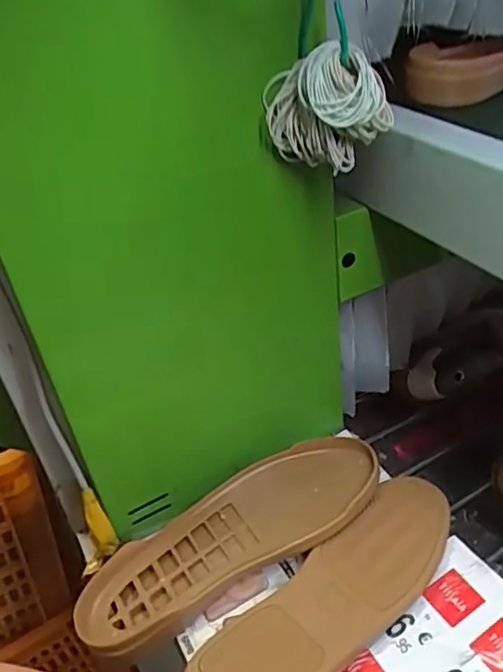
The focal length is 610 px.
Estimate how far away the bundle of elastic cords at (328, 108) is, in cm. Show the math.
Edges: (275, 149), (380, 76)
Physical span ≈ 9.1 cm
Span in the image = √((380 - 275)² + (149 - 76)²) = 128 px
Distance from the camera = focal length · physical span / span in the image = 610 · 9.1 / 128 = 43.4 cm
